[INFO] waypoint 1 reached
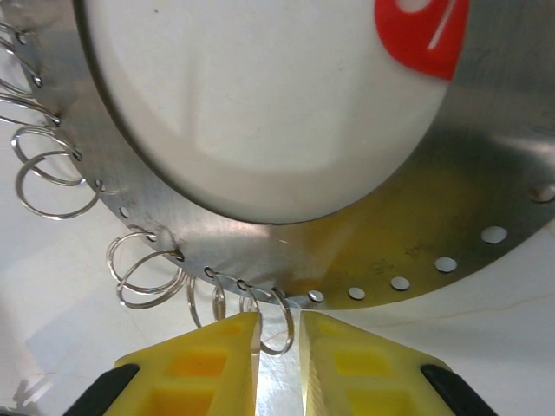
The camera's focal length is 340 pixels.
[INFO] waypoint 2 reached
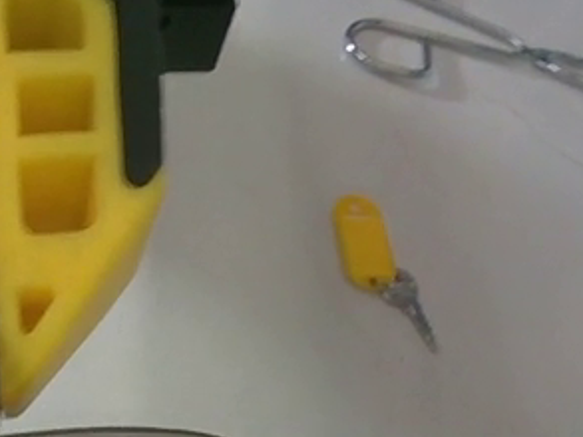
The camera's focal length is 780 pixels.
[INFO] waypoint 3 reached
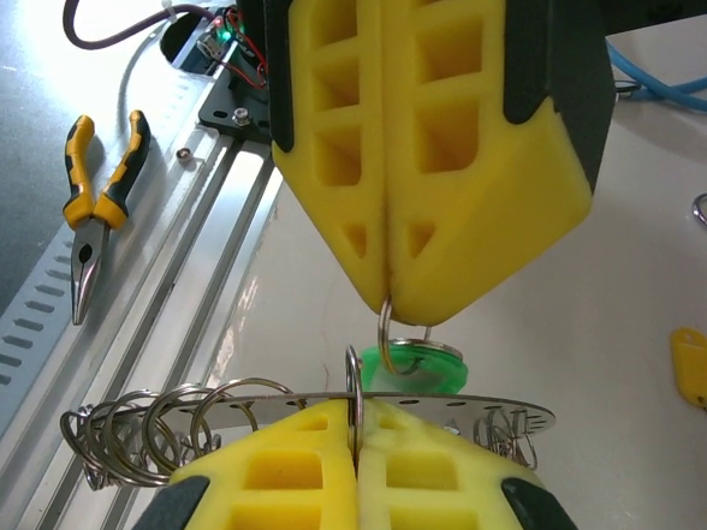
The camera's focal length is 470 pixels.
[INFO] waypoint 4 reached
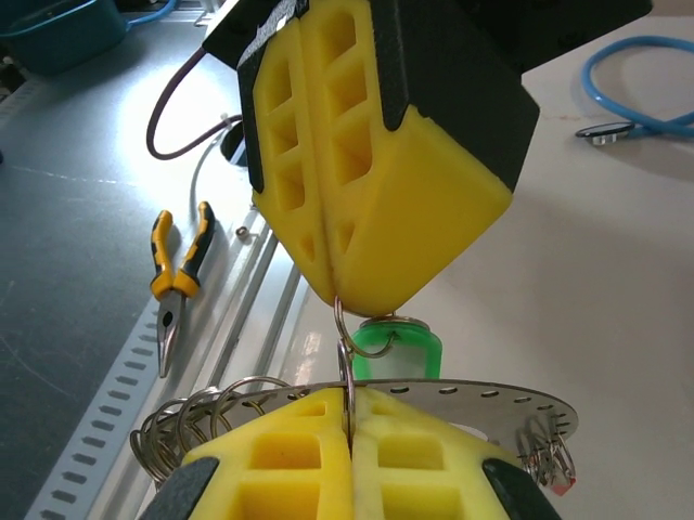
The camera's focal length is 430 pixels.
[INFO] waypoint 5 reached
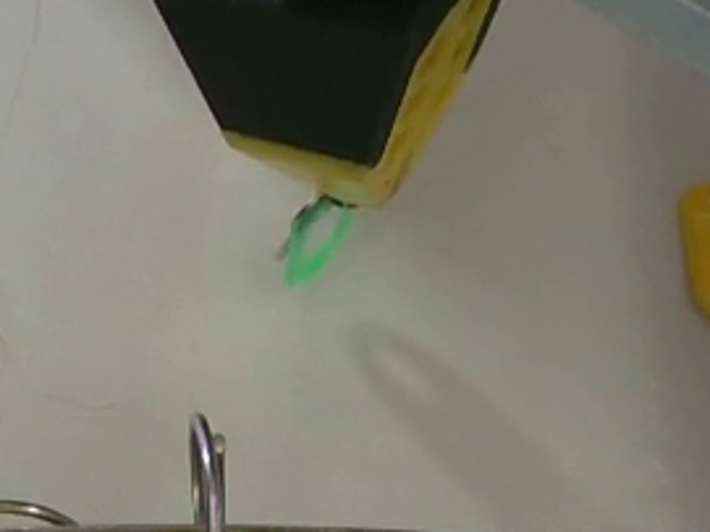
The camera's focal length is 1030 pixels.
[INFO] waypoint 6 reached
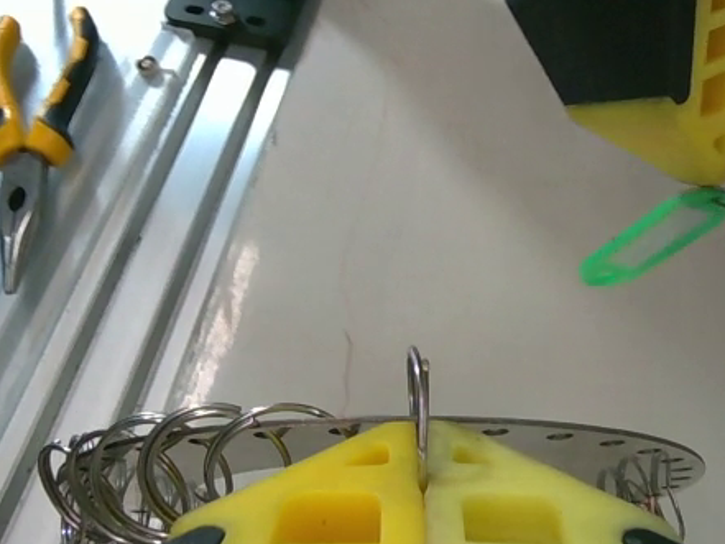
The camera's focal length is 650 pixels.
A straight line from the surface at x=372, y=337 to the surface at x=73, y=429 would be 124 mm long.
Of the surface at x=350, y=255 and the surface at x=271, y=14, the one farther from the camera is the surface at x=271, y=14.
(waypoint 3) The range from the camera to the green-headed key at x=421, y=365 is 111 mm.
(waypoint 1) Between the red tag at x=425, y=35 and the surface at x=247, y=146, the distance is 44 mm.
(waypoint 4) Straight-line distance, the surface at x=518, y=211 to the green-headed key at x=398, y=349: 281 mm.
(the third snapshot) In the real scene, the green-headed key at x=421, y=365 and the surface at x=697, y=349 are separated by 255 mm, point to point.
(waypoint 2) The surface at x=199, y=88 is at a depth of 368 mm.
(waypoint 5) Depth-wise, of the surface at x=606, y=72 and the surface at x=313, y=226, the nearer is the surface at x=313, y=226.
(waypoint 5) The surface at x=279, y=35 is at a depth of 186 mm.
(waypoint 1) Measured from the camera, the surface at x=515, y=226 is 65 mm away.
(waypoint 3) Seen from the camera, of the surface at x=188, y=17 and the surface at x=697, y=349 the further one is the surface at x=188, y=17.
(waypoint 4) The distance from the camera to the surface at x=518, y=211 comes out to 349 mm.
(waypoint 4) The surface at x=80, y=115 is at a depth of 523 mm.
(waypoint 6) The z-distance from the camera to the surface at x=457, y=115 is 331 mm.
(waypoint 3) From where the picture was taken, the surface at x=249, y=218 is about 316 mm away.
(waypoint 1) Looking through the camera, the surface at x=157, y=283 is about 126 mm away.
